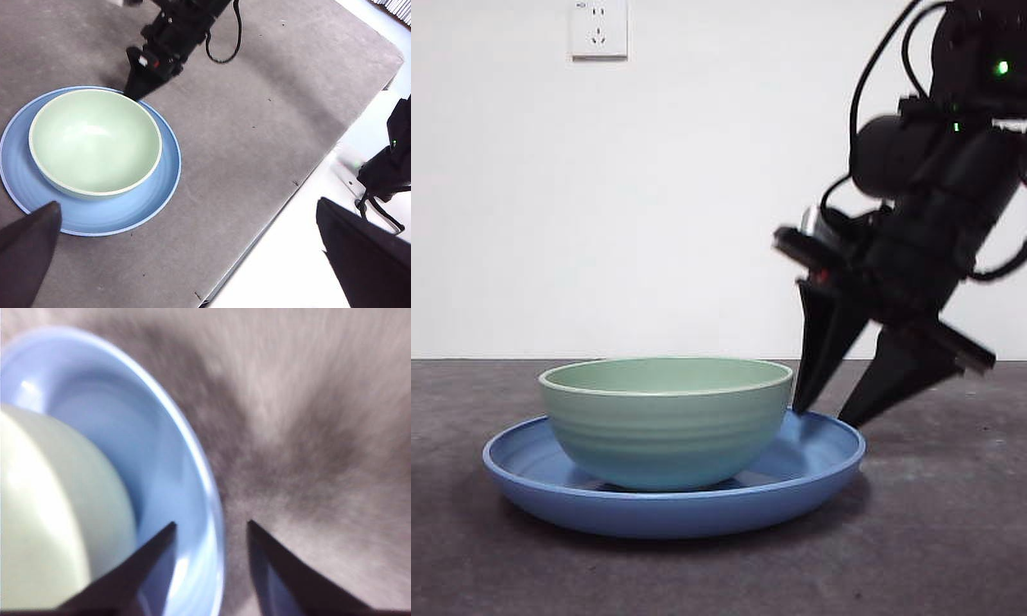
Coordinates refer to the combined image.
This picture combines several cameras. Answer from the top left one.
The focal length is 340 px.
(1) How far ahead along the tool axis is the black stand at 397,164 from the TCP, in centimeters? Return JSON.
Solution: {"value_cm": 31.8}
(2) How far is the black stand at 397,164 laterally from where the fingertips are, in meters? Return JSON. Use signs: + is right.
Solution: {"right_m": 0.280}
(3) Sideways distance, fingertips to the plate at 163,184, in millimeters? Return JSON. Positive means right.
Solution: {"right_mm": -33}
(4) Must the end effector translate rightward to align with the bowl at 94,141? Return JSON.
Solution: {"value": false}
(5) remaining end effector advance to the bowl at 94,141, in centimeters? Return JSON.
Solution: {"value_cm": 28.9}
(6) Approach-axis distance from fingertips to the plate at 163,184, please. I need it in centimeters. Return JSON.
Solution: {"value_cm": 25.7}
